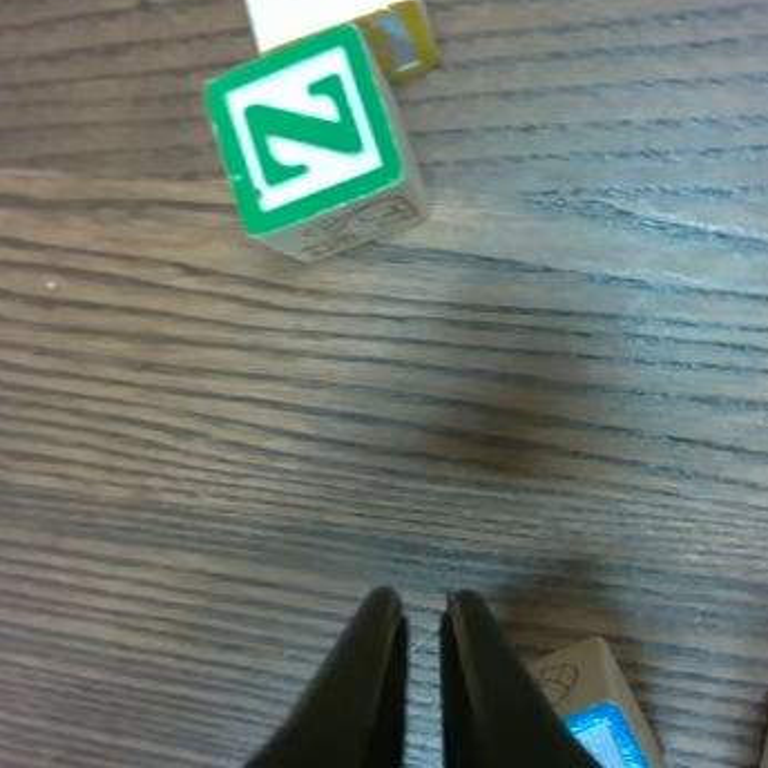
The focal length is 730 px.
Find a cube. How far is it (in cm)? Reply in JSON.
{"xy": [315, 150], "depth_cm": 12.5}
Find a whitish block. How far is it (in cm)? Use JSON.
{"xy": [577, 675], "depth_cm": 13.1}
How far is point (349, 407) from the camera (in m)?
0.154
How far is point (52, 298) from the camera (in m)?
0.166
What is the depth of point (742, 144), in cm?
14.3
